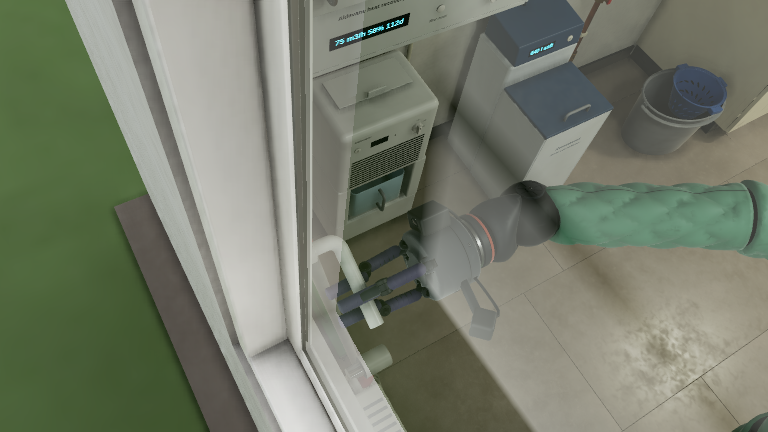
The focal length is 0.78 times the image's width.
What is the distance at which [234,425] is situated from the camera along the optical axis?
190.6cm

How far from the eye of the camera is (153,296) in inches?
82.28

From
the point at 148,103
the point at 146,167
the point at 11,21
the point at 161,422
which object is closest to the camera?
the point at 148,103

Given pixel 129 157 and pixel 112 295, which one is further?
pixel 129 157

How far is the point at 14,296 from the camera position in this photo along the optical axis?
2059 mm

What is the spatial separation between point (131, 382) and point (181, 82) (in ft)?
6.048

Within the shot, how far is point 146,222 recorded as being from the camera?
2229mm

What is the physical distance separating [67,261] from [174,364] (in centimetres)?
55.7

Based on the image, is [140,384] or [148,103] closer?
[148,103]

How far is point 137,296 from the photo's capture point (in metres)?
2.103

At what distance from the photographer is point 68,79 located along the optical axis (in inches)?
100.18

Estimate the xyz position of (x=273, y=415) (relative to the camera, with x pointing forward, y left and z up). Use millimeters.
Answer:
(829, 151, -273)

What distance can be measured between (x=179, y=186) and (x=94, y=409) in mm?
1697

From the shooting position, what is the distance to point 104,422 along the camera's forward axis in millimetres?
1889

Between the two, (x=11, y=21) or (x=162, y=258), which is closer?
(x=162, y=258)

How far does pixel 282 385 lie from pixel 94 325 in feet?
4.891

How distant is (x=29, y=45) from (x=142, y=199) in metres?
0.978

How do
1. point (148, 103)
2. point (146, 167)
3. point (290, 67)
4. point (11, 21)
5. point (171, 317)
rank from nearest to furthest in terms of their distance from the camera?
point (290, 67), point (148, 103), point (146, 167), point (171, 317), point (11, 21)

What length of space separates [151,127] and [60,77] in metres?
2.418

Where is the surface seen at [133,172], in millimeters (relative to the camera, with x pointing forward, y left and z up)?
(2351, 971, 169)

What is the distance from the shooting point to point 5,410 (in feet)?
6.156

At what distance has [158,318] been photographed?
2072mm

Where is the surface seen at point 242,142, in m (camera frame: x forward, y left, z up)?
(0.441, 0.103, 0.054)
